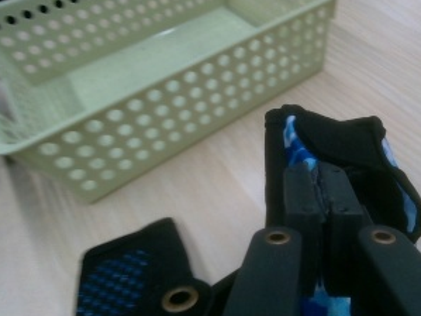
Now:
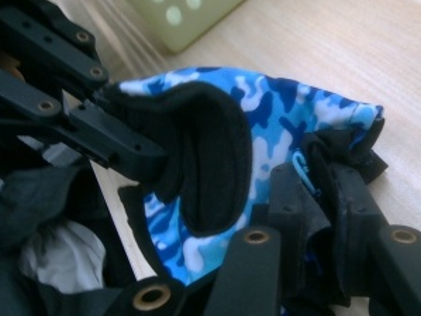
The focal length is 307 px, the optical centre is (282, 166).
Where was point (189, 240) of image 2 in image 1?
out of view
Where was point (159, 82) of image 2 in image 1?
moved
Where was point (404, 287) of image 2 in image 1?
on the gripper
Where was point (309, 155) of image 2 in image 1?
moved
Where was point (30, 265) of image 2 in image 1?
out of view
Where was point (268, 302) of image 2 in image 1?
on the gripper
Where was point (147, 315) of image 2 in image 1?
on the gripper
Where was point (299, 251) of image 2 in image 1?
on the gripper
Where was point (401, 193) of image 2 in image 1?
out of view
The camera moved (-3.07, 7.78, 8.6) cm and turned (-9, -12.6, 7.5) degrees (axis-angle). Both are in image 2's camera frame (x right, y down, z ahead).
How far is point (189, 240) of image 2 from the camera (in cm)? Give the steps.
In image 1: out of view, so can't triangulate
Depth ≈ 9.3 cm
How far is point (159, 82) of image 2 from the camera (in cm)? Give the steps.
In image 1: it moved, so can't triangulate
Depth ≈ 9.8 cm
